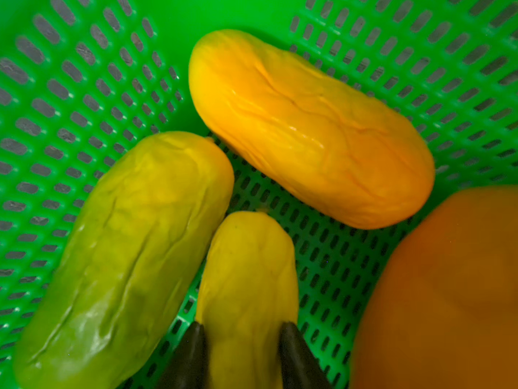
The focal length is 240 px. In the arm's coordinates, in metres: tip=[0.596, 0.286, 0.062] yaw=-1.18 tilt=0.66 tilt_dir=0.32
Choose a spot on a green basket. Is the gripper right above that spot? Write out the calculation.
Green basket: at (24, 88)
Going straight down, the gripper lands at: (248, 332)
Gap right in the picture ≈ -0.073 m
Gap up in the picture ≈ 0.077 m
Picture right, in the arm's axes = (cos(yaw), sin(yaw)) = (cos(-1.18), sin(-1.18)) = (0.381, -0.925)
Picture up, in the arm's axes = (-sin(yaw), cos(yaw)) = (0.925, 0.381)
Move = gap right · picture right + gap up · picture up = -0.073 · (0.381, -0.925) + 0.077 · (0.925, 0.381) = (0.043, 0.097) m
Target = tip + move = (0.596, 0.286) + (0.043, 0.097) = (0.639, 0.383) m
Length of the move = √(0.043² + 0.097²) = 0.106 m
Lined up (within 0.02 m)? 0.106 ≥ 0.02, so no
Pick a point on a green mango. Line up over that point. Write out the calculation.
Green mango: at (121, 262)
Going straight down, the gripper lands at: (248, 332)
Gap right in the picture ≈ -0.044 m
Gap up in the picture ≈ 0.026 m
Picture right, in the arm's axes = (cos(yaw), sin(yaw)) = (cos(-1.18), sin(-1.18)) = (0.381, -0.925)
Picture up, in the arm's axes = (-sin(yaw), cos(yaw)) = (0.925, 0.381)
Move = gap right · picture right + gap up · picture up = -0.044 · (0.381, -0.925) + 0.026 · (0.925, 0.381) = (0.007, 0.051) m
Target = tip + move = (0.596, 0.286) + (0.007, 0.051) = (0.603, 0.337) m
Length of the move = √(0.007² + 0.051²) = 0.051 m
Lined up before moving (within 0.02 m)? 0.051 ≥ 0.02, so no
